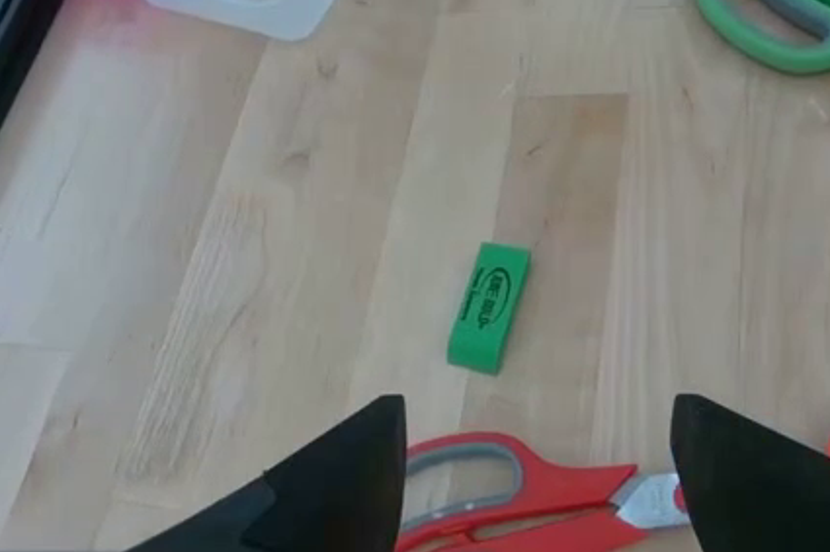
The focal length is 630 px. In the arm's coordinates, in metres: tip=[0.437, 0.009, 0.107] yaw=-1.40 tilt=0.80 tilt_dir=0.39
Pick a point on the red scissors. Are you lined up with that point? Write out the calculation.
Red scissors: pixel (598, 515)
Spot straight below the gripper: (588, 504)
Gap right in the picture ≈ 0.002 m
Gap up in the picture ≈ -0.003 m
Picture right, in the arm's axes = (cos(yaw), sin(yaw)) = (cos(-1.40), sin(-1.40)) = (0.170, -0.985)
Picture up, in the arm's axes = (-sin(yaw), cos(yaw)) = (0.985, 0.170)
Move = gap right · picture right + gap up · picture up = 0.002 · (0.170, -0.985) + (-0.003) · (0.985, 0.170) = (-0.003, -0.002) m
New position = tip + move = (0.437, 0.009) + (-0.003, -0.002) = (0.434, 0.007) m
Distance to move = √((-0.003)² + (-0.002)²) = 0.004 m
Lined up (within 0.02 m)? 0.004 < 0.02, so yes
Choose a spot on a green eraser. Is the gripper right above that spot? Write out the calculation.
Green eraser: pixel (491, 309)
Spot straight below the gripper: (588, 504)
Gap right in the picture ≈ -0.031 m
Gap up in the picture ≈ 0.071 m
Picture right, in the arm's axes = (cos(yaw), sin(yaw)) = (cos(-1.40), sin(-1.40)) = (0.170, -0.985)
Picture up, in the arm's axes = (-sin(yaw), cos(yaw)) = (0.985, 0.170)
Move = gap right · picture right + gap up · picture up = -0.031 · (0.170, -0.985) + 0.071 · (0.985, 0.170) = (0.065, 0.043) m
New position = tip + move = (0.437, 0.009) + (0.065, 0.043) = (0.502, 0.052) m
Distance to move = √(0.065² + 0.043²) = 0.078 m
Lined up (within 0.02 m)? 0.078 ≥ 0.02, so no
